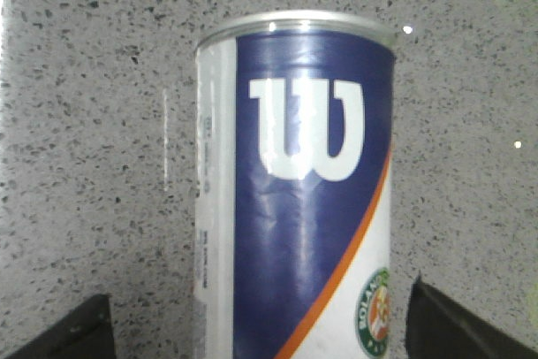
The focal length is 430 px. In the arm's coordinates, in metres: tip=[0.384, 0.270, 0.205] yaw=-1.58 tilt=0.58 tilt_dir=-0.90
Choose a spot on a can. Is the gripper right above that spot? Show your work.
Can: pixel (295, 83)
Spot straight below the gripper: (237, 307)
Error right in the picture ≈ 0.013 m
Error up in the picture ≈ 0.066 m
Picture right, in the arm's axes = (cos(yaw), sin(yaw)) = (cos(-1.58), sin(-1.58)) = (-0.009, -1.000)
Picture up, in the arm's axes = (-sin(yaw), cos(yaw)) = (1.000, -0.009)
Move = error right · picture right + error up · picture up = 0.013 · (-0.009, -1.000) + 0.066 · (1.000, -0.009) = (0.066, -0.014) m
Target = tip + move = (0.384, 0.270) + (0.066, -0.014) = (0.450, 0.256) m
Distance to move = √(0.066² + (-0.014)²) = 0.067 m
Lined up (within 0.02 m)? 0.067 ≥ 0.02, so no
